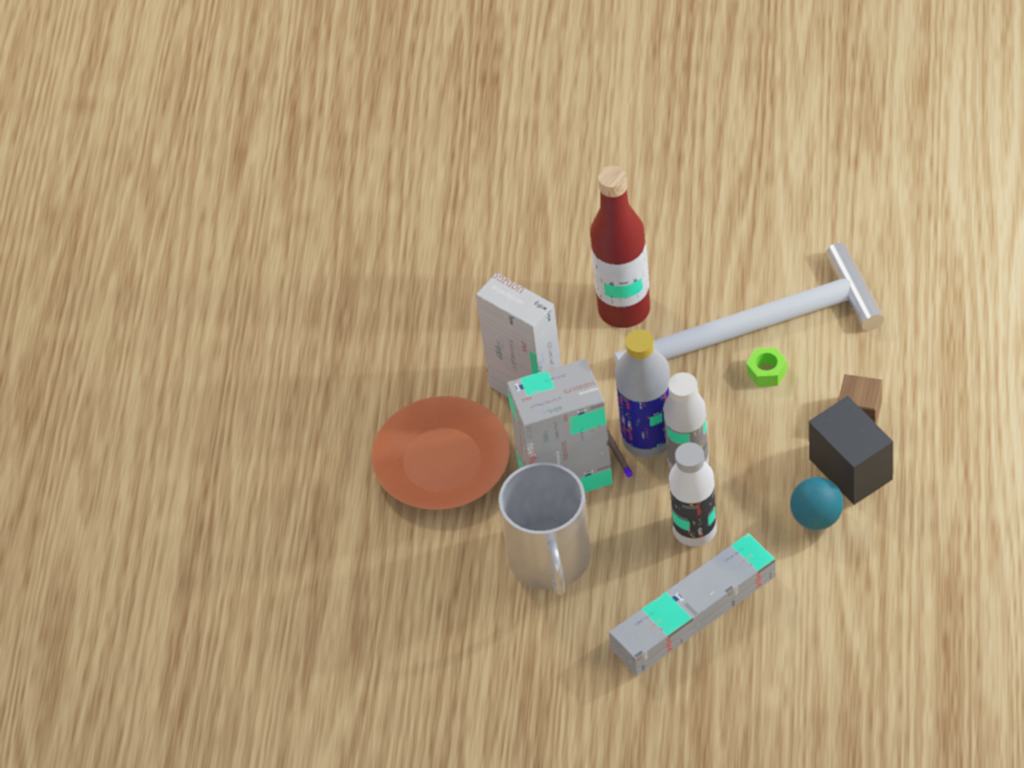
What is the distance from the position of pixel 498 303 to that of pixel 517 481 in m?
0.197

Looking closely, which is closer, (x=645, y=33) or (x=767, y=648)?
(x=767, y=648)

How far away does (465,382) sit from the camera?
3.867 metres

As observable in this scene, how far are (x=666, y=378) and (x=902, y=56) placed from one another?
2.062ft

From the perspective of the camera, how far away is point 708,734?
357.4cm

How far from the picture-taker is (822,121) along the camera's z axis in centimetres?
404.9

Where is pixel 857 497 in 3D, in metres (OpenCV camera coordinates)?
(0.371, 0.122, 3.719)

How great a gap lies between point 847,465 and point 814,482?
3.9 centimetres

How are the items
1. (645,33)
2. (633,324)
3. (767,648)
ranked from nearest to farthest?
1. (767,648)
2. (633,324)
3. (645,33)

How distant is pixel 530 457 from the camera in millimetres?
3683

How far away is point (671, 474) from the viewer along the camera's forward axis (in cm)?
364.5

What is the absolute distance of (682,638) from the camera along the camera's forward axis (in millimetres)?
3633

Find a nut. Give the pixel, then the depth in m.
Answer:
[766,358], 3.841 m

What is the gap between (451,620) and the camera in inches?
144.97

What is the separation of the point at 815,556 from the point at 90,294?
2.973 feet

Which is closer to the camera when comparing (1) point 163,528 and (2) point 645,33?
(1) point 163,528

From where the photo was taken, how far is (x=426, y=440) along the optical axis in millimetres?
3819

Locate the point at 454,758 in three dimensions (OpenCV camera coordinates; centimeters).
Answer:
(-5.9, 38.7, 358.2)
